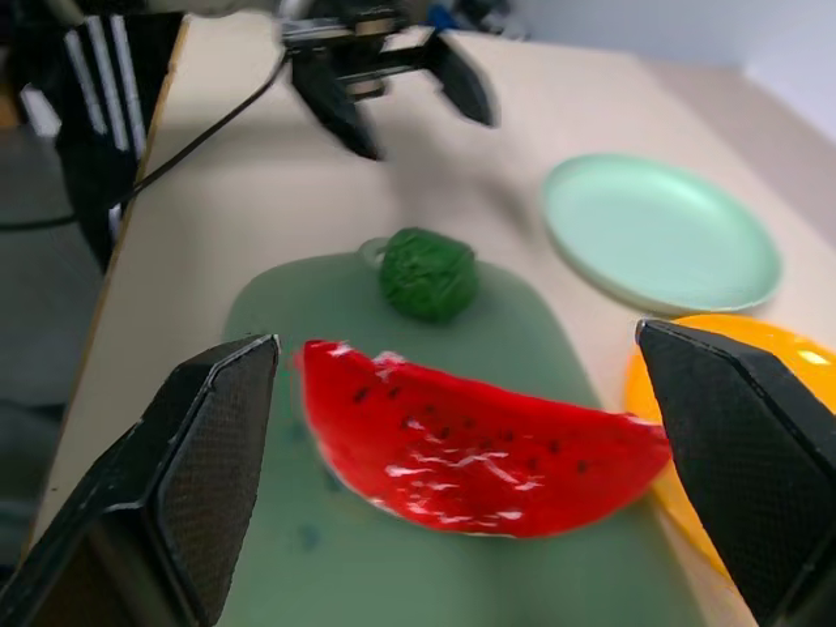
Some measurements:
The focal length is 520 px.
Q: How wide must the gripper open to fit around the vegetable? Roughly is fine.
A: 57 mm.
